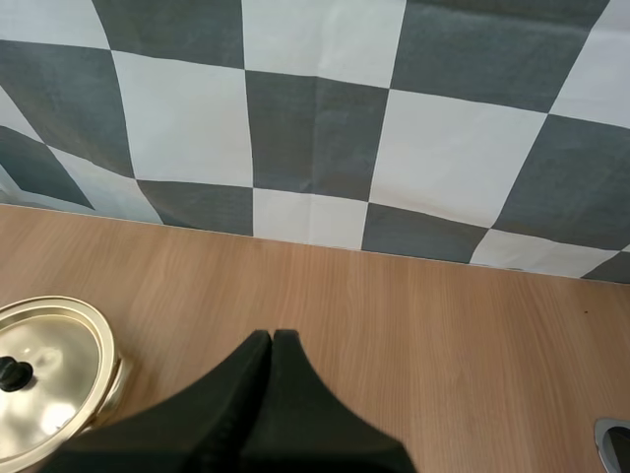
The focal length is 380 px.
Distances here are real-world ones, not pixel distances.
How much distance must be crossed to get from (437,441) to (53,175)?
25.72 inches

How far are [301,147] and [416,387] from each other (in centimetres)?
30.9

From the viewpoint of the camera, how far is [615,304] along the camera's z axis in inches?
19.95

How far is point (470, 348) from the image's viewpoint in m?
0.462

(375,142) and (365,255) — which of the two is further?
(365,255)

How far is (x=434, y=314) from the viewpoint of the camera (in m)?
0.485

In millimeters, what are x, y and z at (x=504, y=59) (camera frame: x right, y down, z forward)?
(168, -162, 339)

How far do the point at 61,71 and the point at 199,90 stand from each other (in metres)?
0.163

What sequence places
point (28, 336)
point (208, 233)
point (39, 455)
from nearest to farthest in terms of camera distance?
1. point (39, 455)
2. point (28, 336)
3. point (208, 233)

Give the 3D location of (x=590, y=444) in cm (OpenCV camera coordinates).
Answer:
(29.3, 21.9, 40.6)

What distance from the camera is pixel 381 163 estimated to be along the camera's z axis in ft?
1.472

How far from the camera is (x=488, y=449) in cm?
39.8

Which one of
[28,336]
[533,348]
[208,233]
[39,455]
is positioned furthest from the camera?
[208,233]

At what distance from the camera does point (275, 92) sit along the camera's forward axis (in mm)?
411

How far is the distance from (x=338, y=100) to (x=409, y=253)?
0.792 feet

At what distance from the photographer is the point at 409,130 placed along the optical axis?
0.410 m

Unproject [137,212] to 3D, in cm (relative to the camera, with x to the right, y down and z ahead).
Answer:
(-26.8, -4.2, 56.6)

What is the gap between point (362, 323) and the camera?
1.555 feet

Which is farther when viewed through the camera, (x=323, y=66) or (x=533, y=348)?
(x=533, y=348)

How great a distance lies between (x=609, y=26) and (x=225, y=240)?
0.466 meters

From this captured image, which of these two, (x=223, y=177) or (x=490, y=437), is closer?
(x=490, y=437)

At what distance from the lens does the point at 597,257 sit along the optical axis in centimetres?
48.1

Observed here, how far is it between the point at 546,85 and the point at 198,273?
44.2 cm
